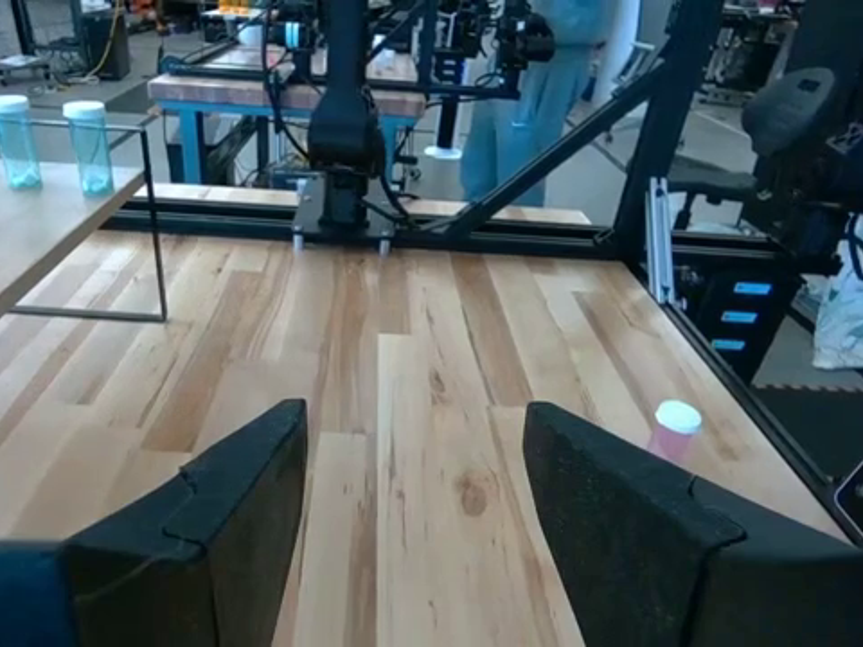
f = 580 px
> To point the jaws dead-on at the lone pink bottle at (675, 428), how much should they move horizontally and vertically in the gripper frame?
Right: 19.0 cm; down: 13.9 cm
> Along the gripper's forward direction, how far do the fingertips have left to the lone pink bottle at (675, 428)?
24.5 cm
